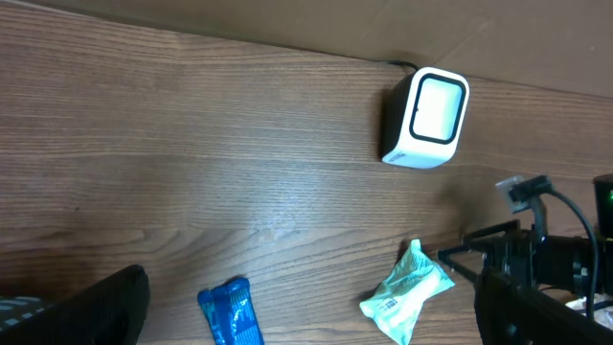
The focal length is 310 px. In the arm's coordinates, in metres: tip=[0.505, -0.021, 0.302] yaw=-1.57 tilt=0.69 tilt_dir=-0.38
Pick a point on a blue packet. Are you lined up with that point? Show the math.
Blue packet: pixel (224, 302)
Where the gripper would land if it went straight down: (233, 241)
Error right in the image ~ -0.024 m
Error up in the image ~ -0.003 m
Image right, in the arm's axes = (cos(yaw), sin(yaw)) = (cos(-1.57), sin(-1.57)) = (0.001, -1.000)
Image up, in the arm's axes = (-sin(yaw), cos(yaw)) = (1.000, 0.001)
Move = error right * image right + error up * image up = -0.024 * (0.001, -1.000) + (-0.003) * (1.000, 0.001) = (-0.003, 0.024) m
Target = tip + move = (0.505, -0.021) + (-0.003, 0.024) = (0.502, 0.003) m
Distance to move = sqrt((-0.003)**2 + 0.024**2) = 0.024 m
Lined up (within 0.02 m)? 0.024 >= 0.02, so no
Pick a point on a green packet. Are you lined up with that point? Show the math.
Green packet: pixel (418, 279)
Where the gripper would land if it went straight down: (233, 241)
Error right in the image ~ 0.237 m
Error up in the image ~ -0.046 m
Image right, in the arm's axes = (cos(yaw), sin(yaw)) = (cos(-1.57), sin(-1.57)) = (0.001, -1.000)
Image up, in the arm's axes = (-sin(yaw), cos(yaw)) = (1.000, 0.001)
Move = error right * image right + error up * image up = 0.237 * (0.001, -1.000) + (-0.046) * (1.000, 0.001) = (-0.046, -0.237) m
Target = tip + move = (0.505, -0.021) + (-0.046, -0.237) = (0.459, -0.258) m
Distance to move = sqrt((-0.046)**2 + (-0.237)**2) = 0.241 m
Lined up (within 0.02 m)? 0.241 >= 0.02, so no
